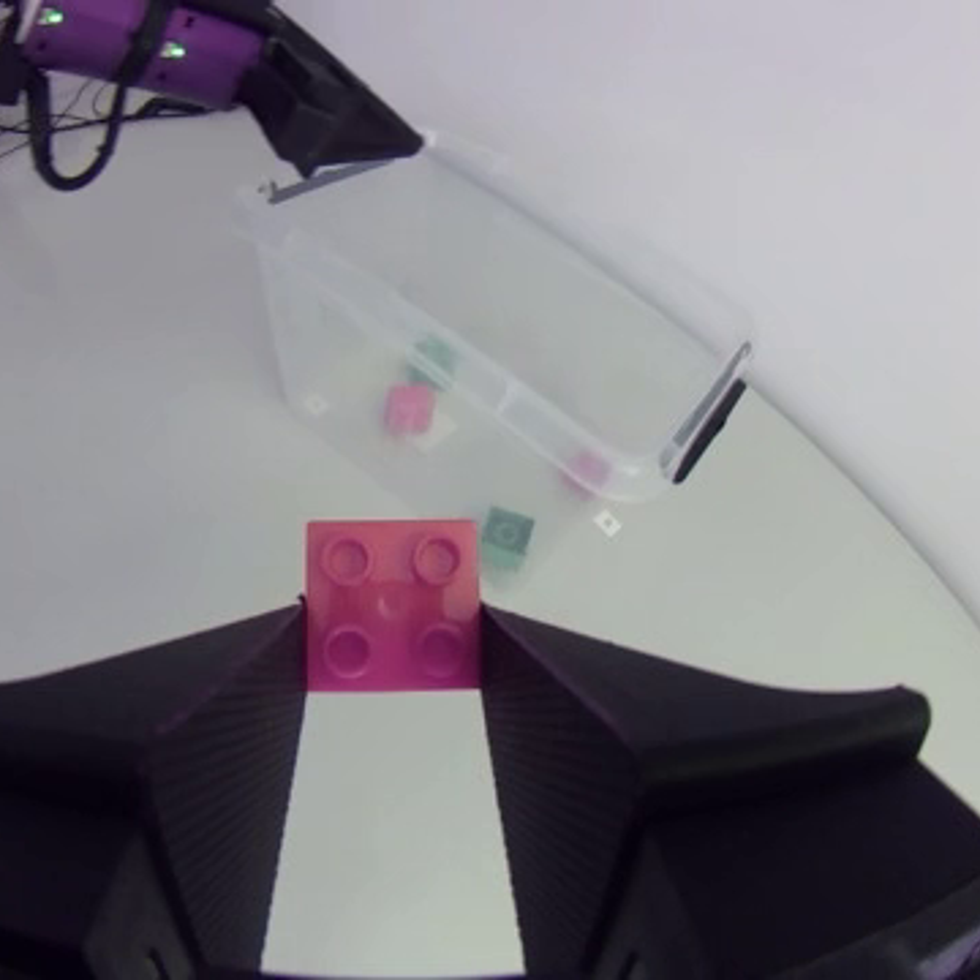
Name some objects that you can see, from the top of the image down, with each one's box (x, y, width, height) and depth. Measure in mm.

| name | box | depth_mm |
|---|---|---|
| clear plastic box | [240, 142, 511, 413] | 490 |
| green toy brick | [482, 506, 52, 66] | 373 |

